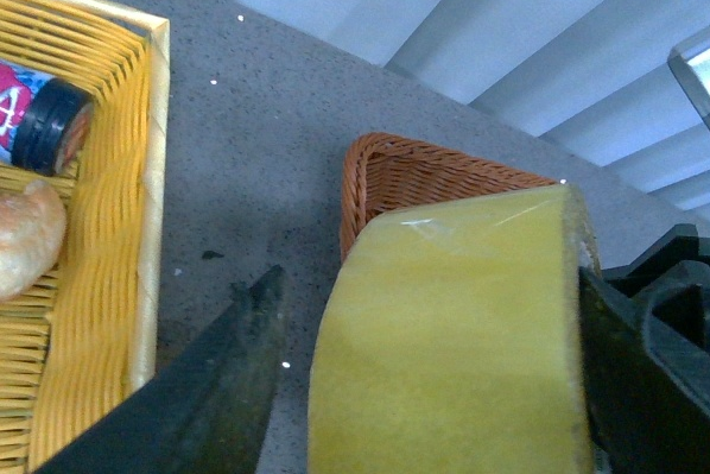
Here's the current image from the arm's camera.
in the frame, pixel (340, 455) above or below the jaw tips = below
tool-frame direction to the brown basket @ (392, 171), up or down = down
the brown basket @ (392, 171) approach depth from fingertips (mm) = 257
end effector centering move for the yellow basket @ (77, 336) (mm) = left by 153; down by 102
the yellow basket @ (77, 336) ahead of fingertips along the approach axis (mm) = 80
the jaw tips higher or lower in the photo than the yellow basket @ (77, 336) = higher
